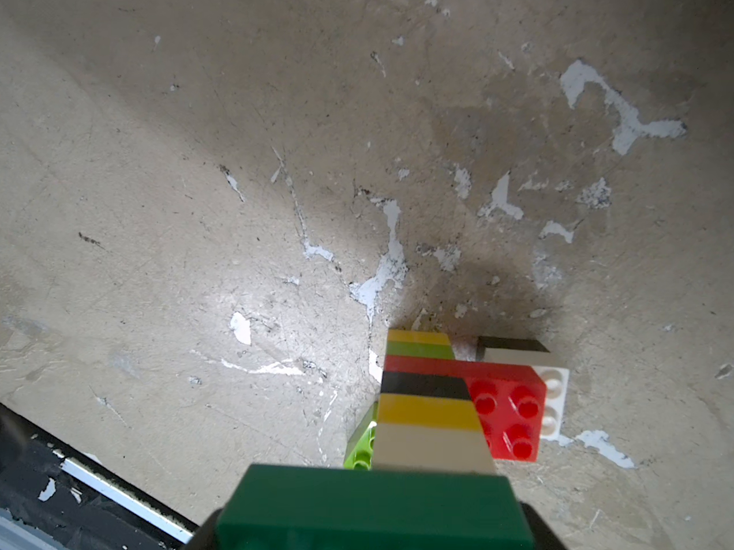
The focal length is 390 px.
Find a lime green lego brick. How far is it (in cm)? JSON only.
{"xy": [397, 347], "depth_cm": 18.0}
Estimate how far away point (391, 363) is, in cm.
16.3
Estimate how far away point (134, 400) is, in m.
0.233
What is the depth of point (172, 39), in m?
0.184
